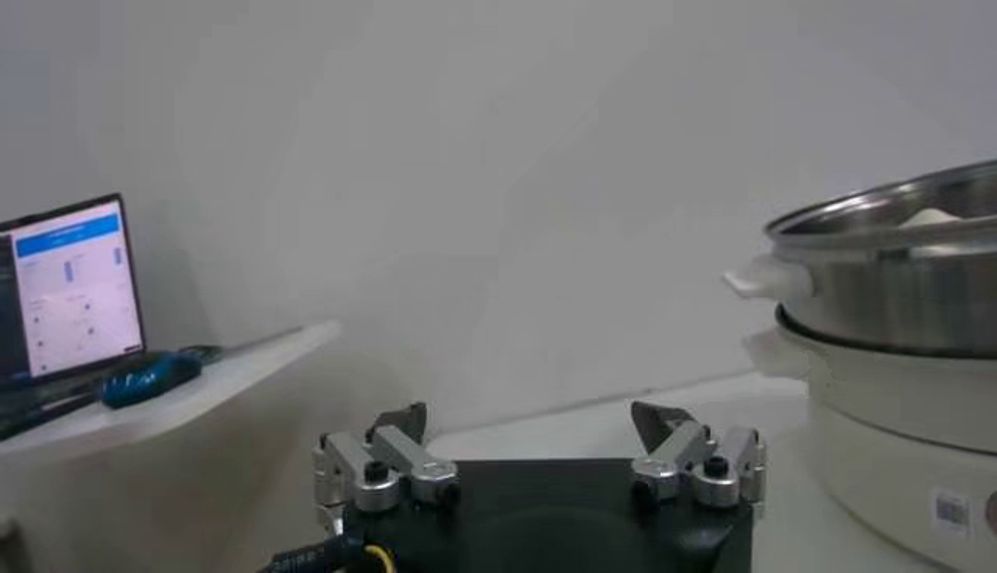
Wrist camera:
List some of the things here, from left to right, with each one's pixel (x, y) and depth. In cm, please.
- laptop: [70, 312]; 72.9 cm
- blue computer mouse: [151, 374]; 44.4 cm
- stainless steel steamer pot: [910, 267]; 27.6 cm

